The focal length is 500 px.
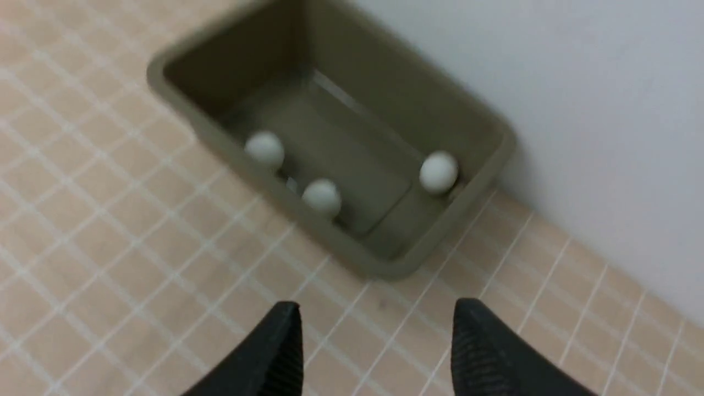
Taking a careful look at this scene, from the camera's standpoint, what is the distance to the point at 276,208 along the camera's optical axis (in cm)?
51.6

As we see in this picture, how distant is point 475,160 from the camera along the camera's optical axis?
1.740 feet

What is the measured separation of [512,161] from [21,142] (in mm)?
506

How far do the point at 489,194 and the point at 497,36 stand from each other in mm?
190

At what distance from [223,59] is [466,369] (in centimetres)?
48.5

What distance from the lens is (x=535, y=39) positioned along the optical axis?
1.460ft

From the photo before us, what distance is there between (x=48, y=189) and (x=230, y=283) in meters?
0.197

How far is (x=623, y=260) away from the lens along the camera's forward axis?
547 millimetres

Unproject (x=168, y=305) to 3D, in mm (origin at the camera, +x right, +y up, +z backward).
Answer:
(-173, -87, -444)

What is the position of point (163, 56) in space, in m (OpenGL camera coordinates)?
(-0.187, 0.140, -0.469)

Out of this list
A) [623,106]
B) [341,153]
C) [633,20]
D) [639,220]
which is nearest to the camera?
[633,20]

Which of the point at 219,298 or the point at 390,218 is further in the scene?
the point at 390,218

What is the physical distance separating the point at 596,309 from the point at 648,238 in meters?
0.091

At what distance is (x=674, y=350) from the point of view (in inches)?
20.85

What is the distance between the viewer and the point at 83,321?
423mm

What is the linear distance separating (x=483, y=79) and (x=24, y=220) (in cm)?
45.5

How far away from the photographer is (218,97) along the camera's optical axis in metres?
0.544

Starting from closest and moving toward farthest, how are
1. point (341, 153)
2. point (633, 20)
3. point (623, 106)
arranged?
1. point (633, 20)
2. point (623, 106)
3. point (341, 153)

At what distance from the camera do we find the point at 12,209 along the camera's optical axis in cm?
45.9

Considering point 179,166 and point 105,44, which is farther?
point 105,44

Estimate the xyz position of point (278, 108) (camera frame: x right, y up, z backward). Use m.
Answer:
(-0.099, 0.115, -0.584)

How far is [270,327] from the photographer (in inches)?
3.94

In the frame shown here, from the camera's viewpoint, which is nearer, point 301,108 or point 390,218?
point 390,218
